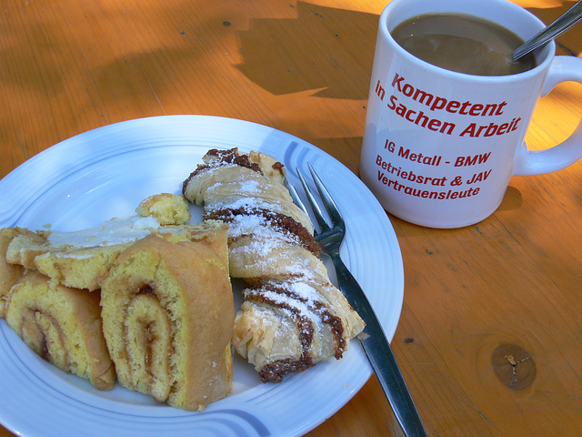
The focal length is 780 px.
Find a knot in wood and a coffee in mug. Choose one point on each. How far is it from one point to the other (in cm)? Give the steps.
Knot in wood: at (514, 366), depth: about 36.3 cm
Coffee in mug: at (462, 45), depth: about 38.9 cm
Offset in the image plane: about 15.6 cm
Depth offset = 38.9 - 36.3 = 2.6 cm
Total distance = sqrt(offset in the image plane^2 + depth offset^2) = sqrt(15.6^2 + 2.6^2) = 15.8 cm
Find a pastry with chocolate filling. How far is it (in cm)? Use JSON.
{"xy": [272, 265], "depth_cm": 35.2}
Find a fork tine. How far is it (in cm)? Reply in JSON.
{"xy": [313, 204], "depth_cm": 41.4}
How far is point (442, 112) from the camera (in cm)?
37.1
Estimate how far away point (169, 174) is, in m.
0.43
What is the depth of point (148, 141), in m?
0.44
